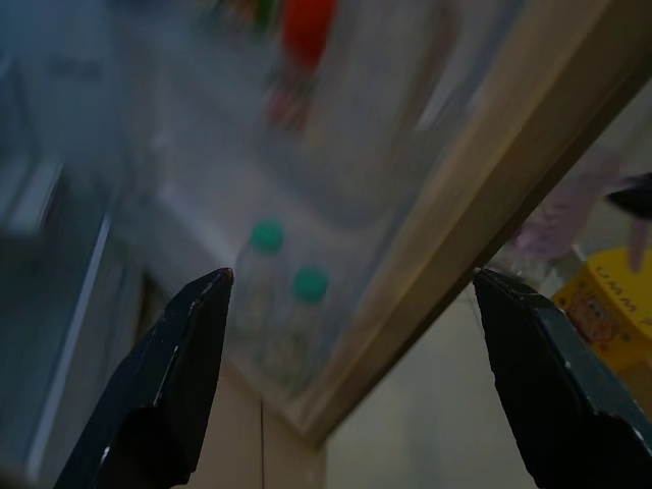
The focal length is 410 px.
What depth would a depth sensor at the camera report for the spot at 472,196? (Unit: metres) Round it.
Depth: 0.26 metres.
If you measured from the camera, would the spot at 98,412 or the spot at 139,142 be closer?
The spot at 98,412 sits closer.
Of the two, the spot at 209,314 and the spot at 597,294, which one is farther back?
The spot at 597,294 is more distant.
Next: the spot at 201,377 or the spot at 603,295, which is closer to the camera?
It looks like the spot at 201,377 is nearer.
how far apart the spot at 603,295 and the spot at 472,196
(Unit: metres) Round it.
Roughly 0.78 metres in a straight line.
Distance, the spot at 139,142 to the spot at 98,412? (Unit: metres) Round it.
0.47 metres or so.
